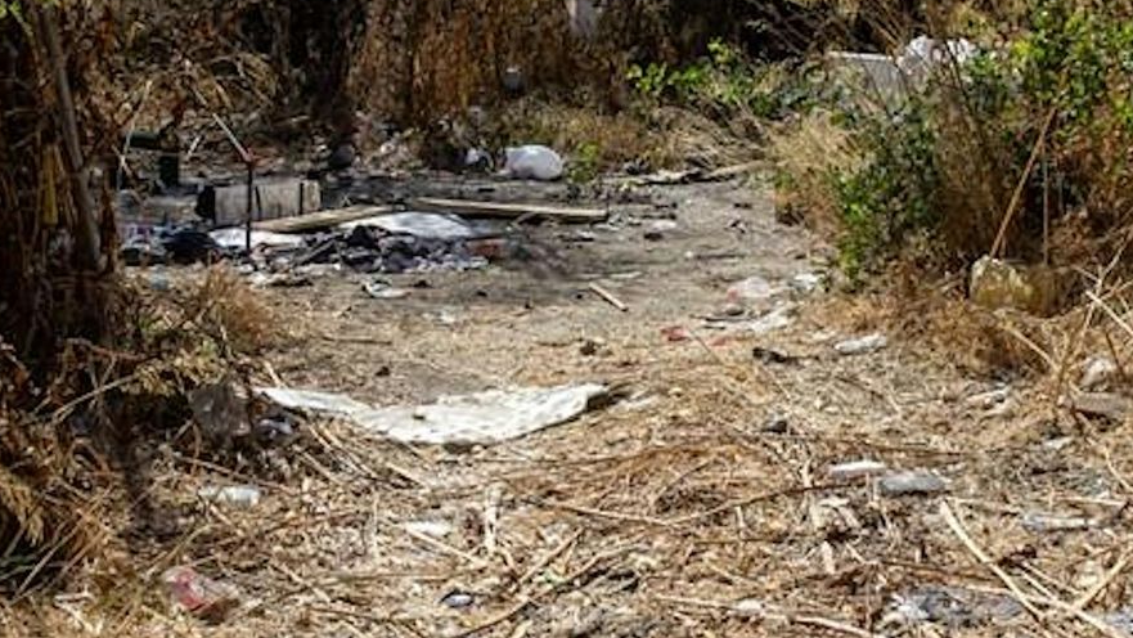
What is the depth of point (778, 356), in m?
4.590
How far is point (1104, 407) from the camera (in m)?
3.826
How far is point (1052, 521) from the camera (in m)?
3.334
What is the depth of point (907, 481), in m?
3.537
